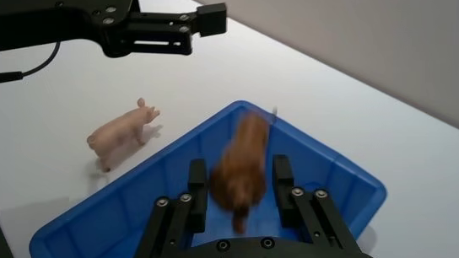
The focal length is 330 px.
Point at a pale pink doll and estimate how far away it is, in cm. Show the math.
Location: (122, 132)
Edges: (96, 155), (156, 108)
Span in the image = sqrt((156 - 96)^2 + (155 - 108)^2) = 76 px
Real span ≈ 8.7 cm
Distance from the camera = focal length * real span / span in the image = 330 * 8.7 / 76 = 37.8 cm
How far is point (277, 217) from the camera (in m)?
0.338
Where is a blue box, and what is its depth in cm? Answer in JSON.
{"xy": [131, 176], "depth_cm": 29.0}
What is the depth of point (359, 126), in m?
0.451
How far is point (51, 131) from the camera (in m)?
0.435
